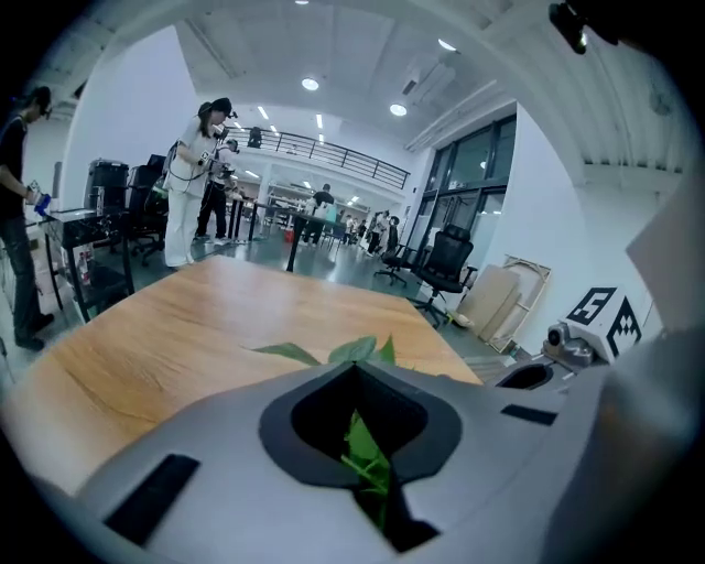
<question>What's the camera depth reading for the spot at (483,310)?</question>
<answer>Around 203 cm.</answer>
<question>Is the spot at (501,247) nearer to the point the photo was taken from than the spot at (221,239)? Reply YES or NO.</question>
<answer>YES</answer>
<question>Find the depth of the spot at (472,261).</question>
<answer>304 cm, roughly.</answer>
<question>is the spot at (423,143) nearer to camera compared to the spot at (503,250)
Reply YES or NO.</question>
<answer>NO</answer>
<question>camera to the spot at (474,300) distance pls</question>
<answer>That's 223 cm.</answer>
